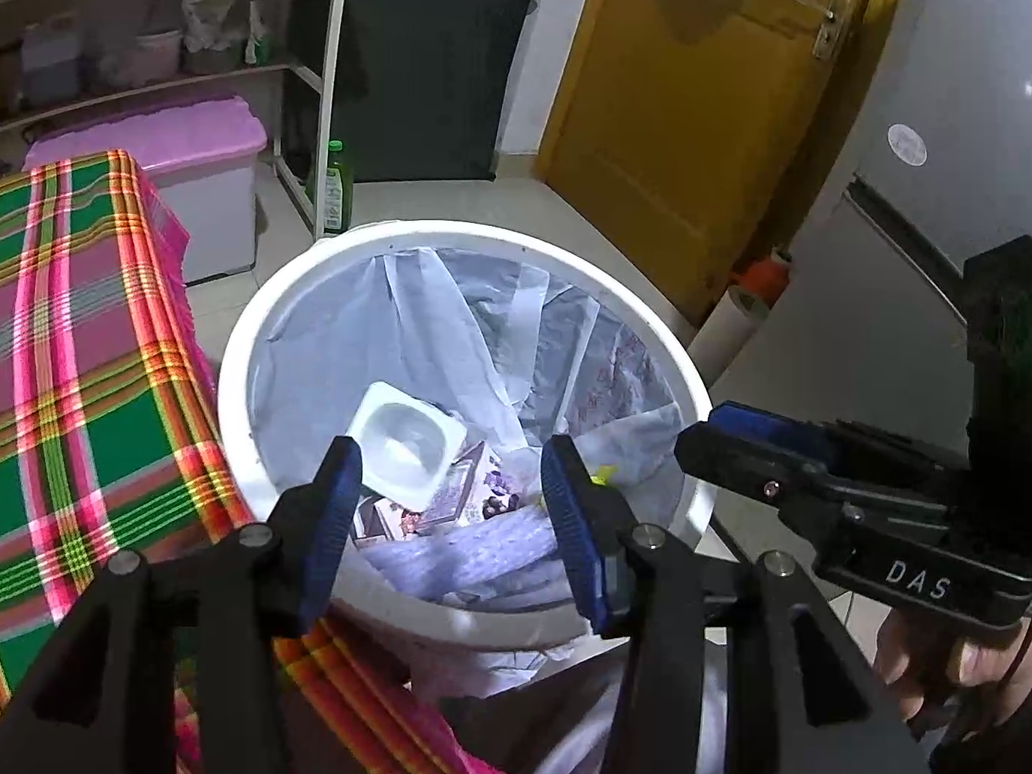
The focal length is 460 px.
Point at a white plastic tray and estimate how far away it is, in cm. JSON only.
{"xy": [400, 442], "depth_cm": 26.5}
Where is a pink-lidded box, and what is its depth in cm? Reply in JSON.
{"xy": [171, 149], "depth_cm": 69.5}
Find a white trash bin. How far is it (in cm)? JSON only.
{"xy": [246, 337], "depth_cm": 19.5}
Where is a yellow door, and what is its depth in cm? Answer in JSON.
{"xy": [719, 74], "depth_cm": 89.9}
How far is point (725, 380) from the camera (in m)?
0.662
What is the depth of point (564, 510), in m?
0.094
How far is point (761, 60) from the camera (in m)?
0.779
